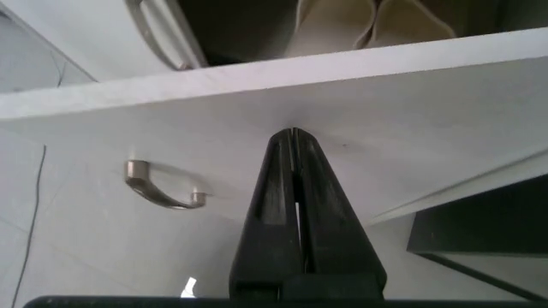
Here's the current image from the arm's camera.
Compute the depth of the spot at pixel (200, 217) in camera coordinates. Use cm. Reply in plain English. The spot at pixel (200, 217) is at a depth of 99.6 centimetres.
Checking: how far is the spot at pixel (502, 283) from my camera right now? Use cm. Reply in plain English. The spot at pixel (502, 283) sits 84.5 centimetres from the camera.
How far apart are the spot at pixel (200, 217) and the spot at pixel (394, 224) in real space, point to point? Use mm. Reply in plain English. The segment joining the spot at pixel (200, 217) and the spot at pixel (394, 224) has a length of 667 millimetres.
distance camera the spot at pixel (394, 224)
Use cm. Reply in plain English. The distance between the lens and the spot at pixel (394, 224) is 92.5 centimetres.
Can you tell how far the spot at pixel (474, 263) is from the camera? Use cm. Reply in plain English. From the viewpoint of this photo, the spot at pixel (474, 263) is 85.7 centimetres away.
